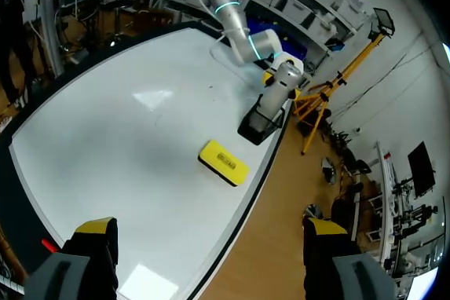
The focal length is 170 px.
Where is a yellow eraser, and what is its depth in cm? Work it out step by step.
Pixel: (214, 155)
Endpoints: (204, 148), (244, 179)
Size in pixels = sqrt((244 - 204)**2 + (179 - 148)**2) = 51 px
Actual size ~ 10.9 cm
Distance from the camera = focal length * actual size / size in pixels = 170 * 10.9 / 51 = 36.3 cm
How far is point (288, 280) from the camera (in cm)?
98.9
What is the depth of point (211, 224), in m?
0.31
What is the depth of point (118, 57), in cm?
42.1
